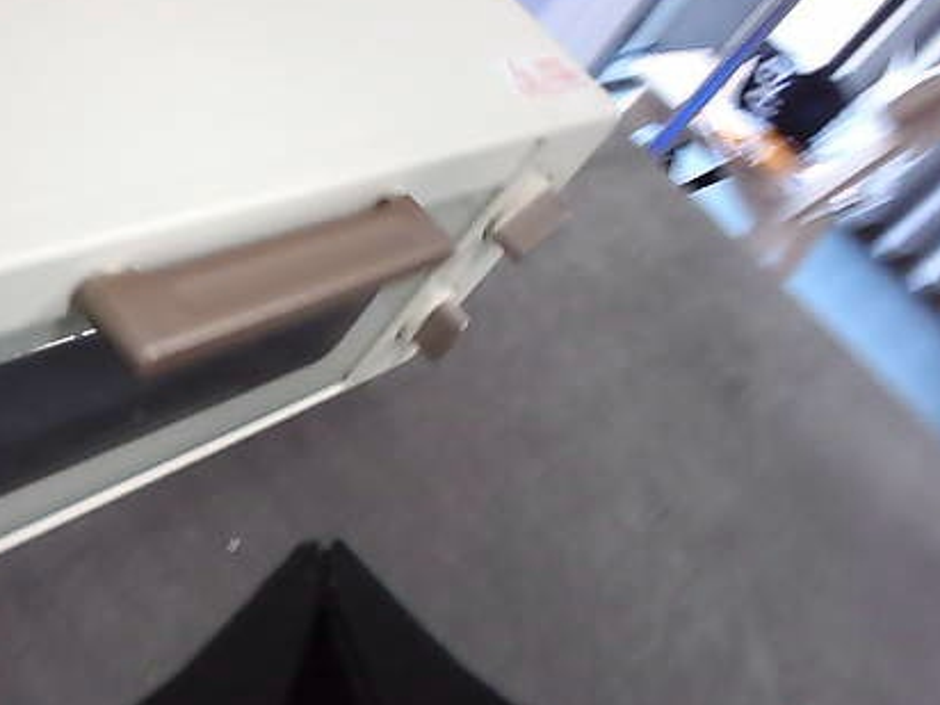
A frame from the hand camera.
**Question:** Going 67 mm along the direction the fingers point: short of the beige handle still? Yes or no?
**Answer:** Yes

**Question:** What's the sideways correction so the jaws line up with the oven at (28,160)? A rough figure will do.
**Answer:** 71 mm left

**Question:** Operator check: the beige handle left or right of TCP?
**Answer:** Left

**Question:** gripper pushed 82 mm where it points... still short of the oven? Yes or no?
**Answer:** Yes

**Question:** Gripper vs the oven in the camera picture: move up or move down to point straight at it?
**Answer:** Up

